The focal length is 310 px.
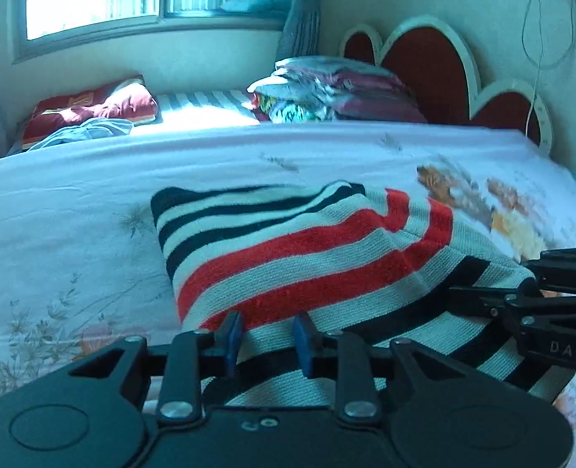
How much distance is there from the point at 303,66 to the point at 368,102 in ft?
1.193

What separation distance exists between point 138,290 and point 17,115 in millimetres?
1789

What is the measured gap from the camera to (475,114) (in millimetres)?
1074

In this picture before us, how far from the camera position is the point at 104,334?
18.7cm

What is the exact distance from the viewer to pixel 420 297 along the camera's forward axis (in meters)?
0.176

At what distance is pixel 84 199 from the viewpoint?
293mm

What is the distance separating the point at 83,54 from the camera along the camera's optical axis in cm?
118.9

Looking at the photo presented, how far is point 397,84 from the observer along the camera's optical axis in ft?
3.610

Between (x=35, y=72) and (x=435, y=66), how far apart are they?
6.679ft

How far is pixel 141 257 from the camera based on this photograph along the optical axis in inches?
9.81

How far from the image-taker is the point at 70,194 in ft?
0.974

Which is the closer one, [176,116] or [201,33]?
[176,116]

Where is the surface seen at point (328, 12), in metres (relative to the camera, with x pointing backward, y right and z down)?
(-1.562, 0.272, -1.368)

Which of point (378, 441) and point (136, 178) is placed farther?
point (136, 178)

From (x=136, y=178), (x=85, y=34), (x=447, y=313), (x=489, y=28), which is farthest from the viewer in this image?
(x=85, y=34)

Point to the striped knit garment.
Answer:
[298,251]

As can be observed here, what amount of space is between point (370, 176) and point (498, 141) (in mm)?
523

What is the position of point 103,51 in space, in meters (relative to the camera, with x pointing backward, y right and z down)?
(-1.238, -0.966, -0.998)

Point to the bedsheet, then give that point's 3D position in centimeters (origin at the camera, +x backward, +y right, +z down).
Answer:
(47, 213), at (-26.6, -26.1, -2.5)
